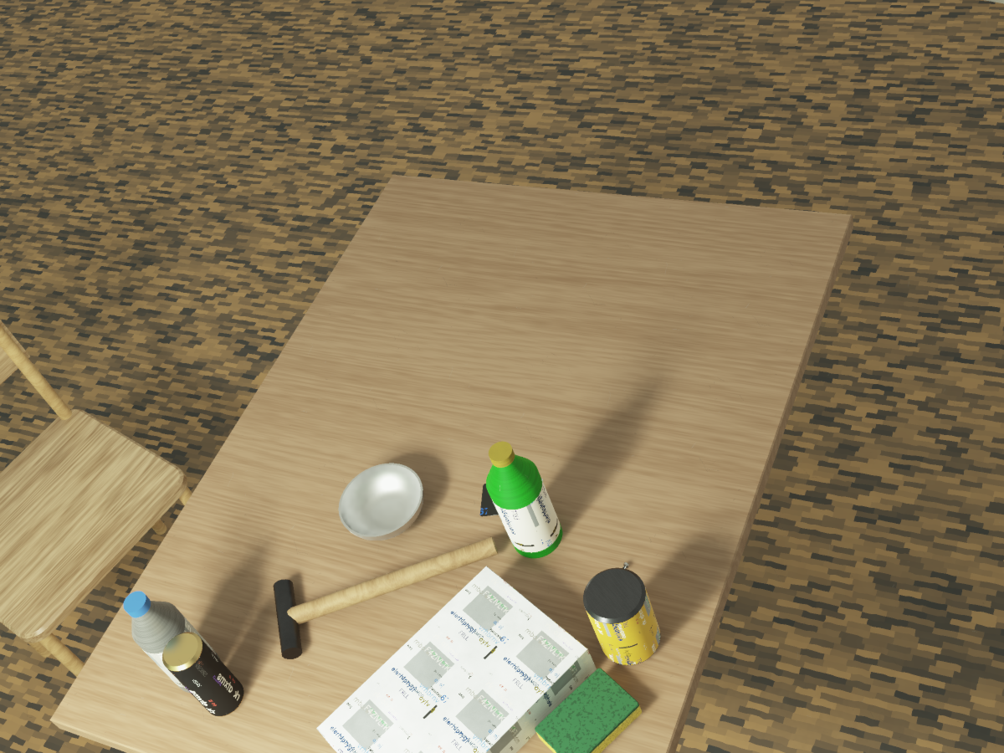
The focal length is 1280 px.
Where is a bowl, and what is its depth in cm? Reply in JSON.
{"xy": [381, 502], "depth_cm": 179.7}
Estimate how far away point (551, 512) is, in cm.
164.1
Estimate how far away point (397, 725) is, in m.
1.507
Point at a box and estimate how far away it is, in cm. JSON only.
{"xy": [465, 679], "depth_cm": 152.3}
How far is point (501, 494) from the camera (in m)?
1.577
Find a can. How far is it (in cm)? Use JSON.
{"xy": [622, 616], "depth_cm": 146.0}
